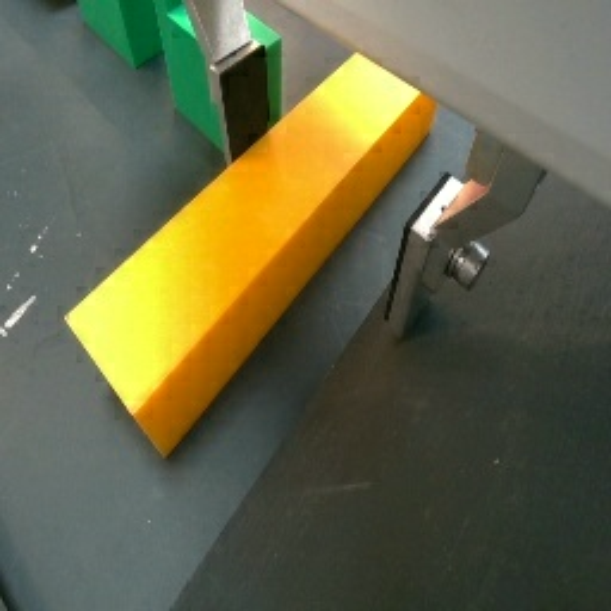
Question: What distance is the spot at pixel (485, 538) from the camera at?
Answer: It's 7.2 centimetres away.

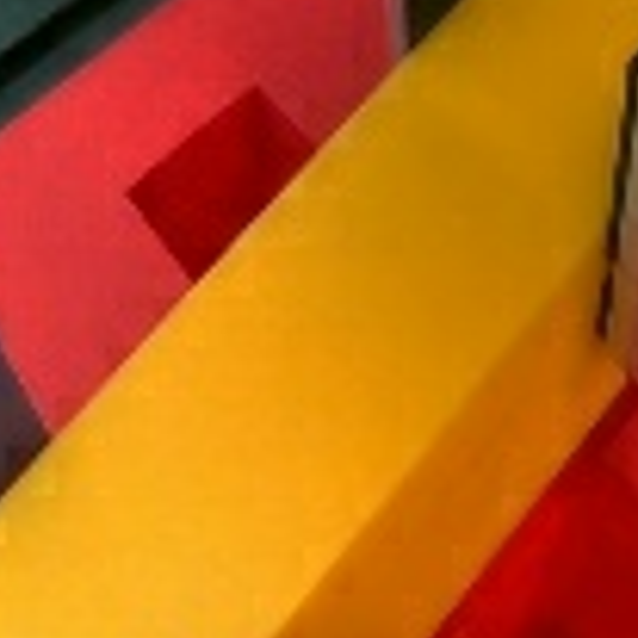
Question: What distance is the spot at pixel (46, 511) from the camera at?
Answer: It's 12.1 centimetres away.

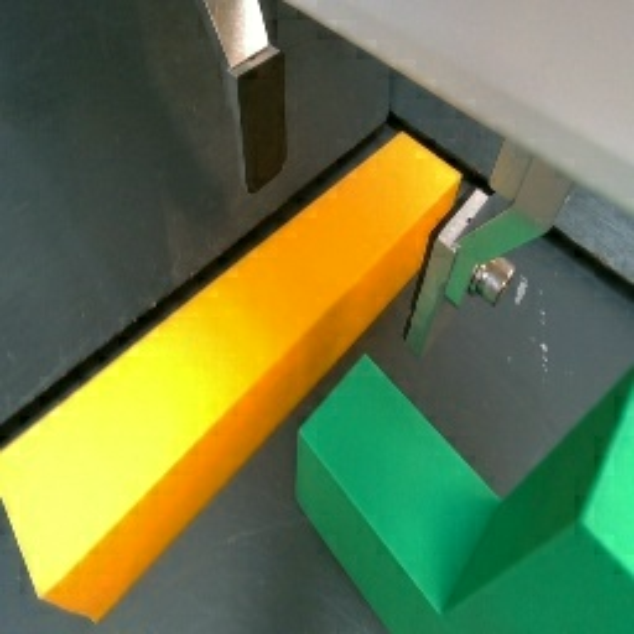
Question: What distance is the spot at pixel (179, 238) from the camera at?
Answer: It's 18.2 centimetres away.

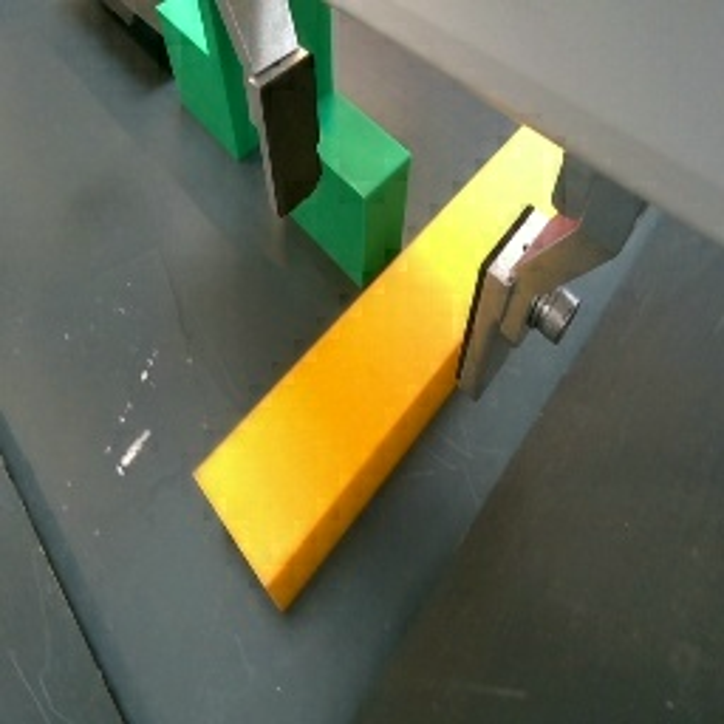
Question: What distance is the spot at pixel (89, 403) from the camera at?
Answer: It's 19.3 centimetres away.

